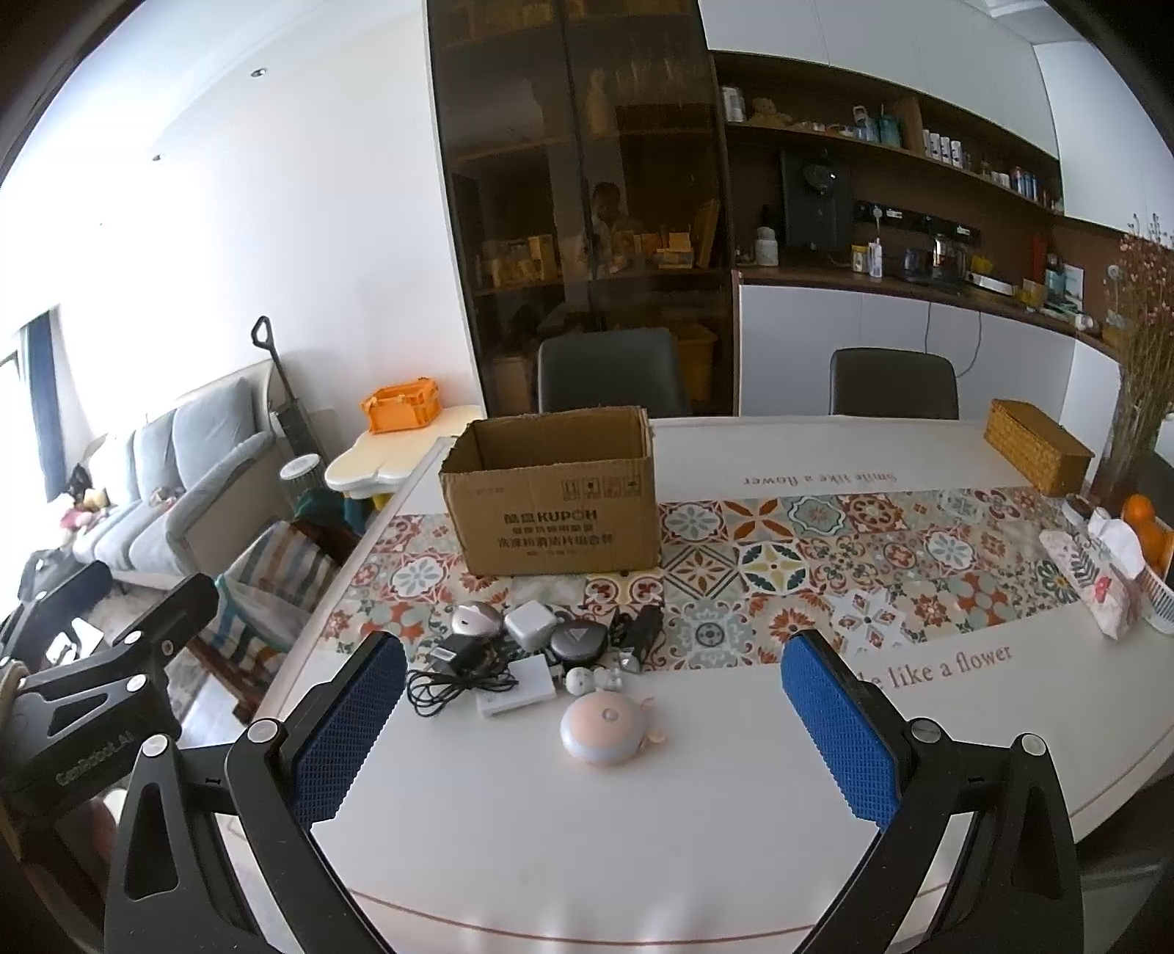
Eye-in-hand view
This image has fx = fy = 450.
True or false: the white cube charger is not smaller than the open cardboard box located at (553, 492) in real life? False
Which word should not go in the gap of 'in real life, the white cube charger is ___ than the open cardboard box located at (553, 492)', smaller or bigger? Bigger
